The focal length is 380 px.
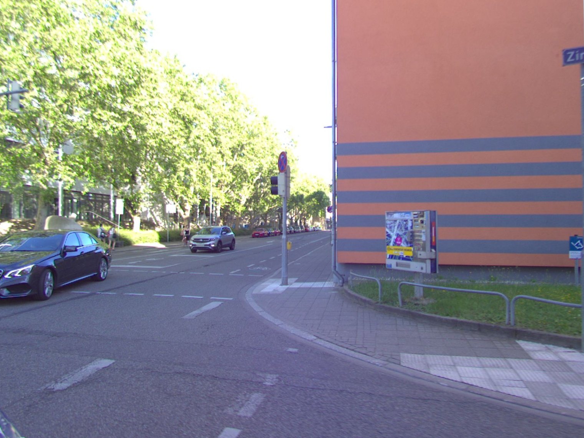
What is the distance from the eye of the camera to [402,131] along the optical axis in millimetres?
8977

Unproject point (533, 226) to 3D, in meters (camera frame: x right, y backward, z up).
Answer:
(5.31, -8.45, -0.16)

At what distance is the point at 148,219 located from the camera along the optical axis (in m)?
49.8

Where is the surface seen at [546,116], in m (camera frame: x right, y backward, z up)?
(5.62, -8.46, 2.19)

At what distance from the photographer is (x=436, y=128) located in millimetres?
8867

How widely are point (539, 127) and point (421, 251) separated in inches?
186

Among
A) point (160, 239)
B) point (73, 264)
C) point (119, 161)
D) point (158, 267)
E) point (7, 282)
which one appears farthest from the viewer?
point (160, 239)

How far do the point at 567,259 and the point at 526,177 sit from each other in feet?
6.28

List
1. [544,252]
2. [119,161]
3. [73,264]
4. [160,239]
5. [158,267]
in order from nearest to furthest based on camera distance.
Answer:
[544,252] < [73,264] < [158,267] < [119,161] < [160,239]

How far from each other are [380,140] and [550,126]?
12.0ft

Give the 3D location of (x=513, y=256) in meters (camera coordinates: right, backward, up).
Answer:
(4.90, -8.51, -0.81)

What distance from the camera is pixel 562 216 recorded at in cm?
836

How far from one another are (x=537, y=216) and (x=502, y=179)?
1.07 metres

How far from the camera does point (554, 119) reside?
8477 millimetres

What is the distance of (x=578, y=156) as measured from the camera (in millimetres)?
8346

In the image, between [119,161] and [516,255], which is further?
[119,161]

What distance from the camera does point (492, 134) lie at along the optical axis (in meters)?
8.64

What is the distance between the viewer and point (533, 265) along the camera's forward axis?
27.8 ft

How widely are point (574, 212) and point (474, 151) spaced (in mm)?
2432

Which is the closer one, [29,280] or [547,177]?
[29,280]

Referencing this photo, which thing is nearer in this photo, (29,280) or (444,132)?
(29,280)

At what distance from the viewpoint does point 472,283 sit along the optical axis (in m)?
8.42

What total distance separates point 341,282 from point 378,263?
5.08 feet
